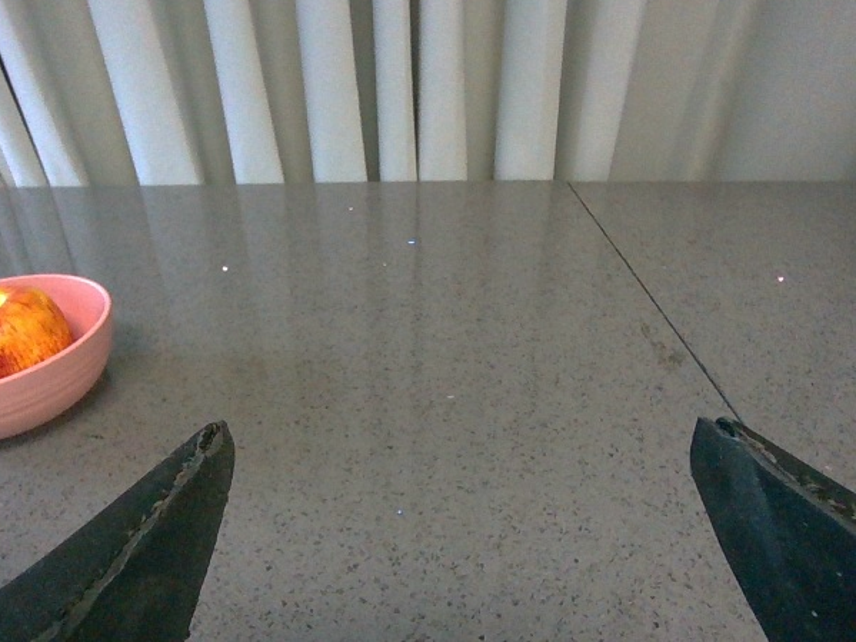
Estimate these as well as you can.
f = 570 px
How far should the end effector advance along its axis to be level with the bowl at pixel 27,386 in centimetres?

16.3 cm

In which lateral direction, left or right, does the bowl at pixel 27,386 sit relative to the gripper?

left

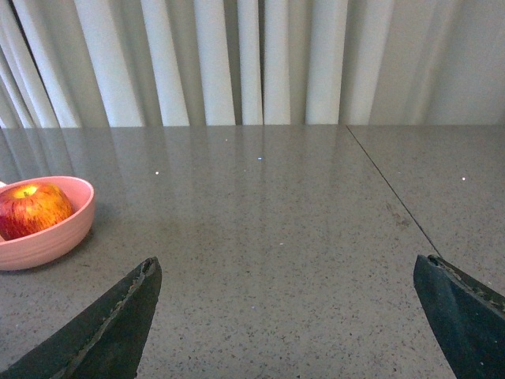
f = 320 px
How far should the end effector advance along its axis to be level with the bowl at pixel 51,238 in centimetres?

16.6 cm

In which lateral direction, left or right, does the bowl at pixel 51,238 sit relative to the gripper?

left

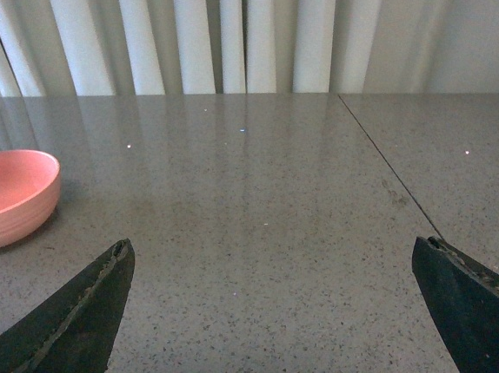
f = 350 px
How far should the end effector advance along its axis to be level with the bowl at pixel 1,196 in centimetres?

24.2 cm

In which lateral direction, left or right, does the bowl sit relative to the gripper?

left

